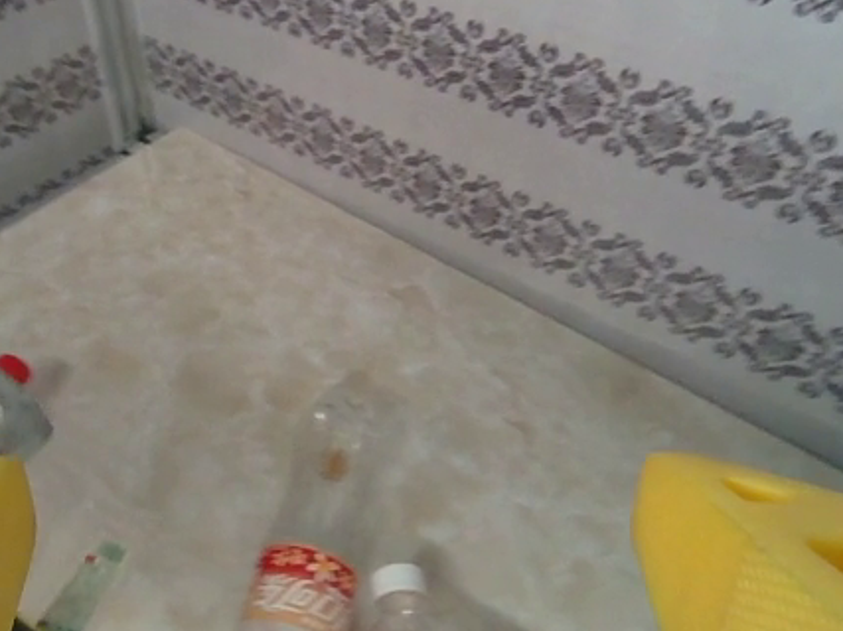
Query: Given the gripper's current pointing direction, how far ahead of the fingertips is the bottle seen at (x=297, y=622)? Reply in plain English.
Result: The forward distance from the fingertips along the gripper's pointing direction to the bottle seen at (x=297, y=622) is 21.0 cm.
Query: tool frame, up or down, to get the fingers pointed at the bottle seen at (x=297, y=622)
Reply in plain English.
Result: In the gripper frame, the vertical direction toward the bottle seen at (x=297, y=622) is down.
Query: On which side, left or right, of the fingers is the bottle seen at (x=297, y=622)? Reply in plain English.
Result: To grasp the bottle seen at (x=297, y=622), the jaws have to slide left.
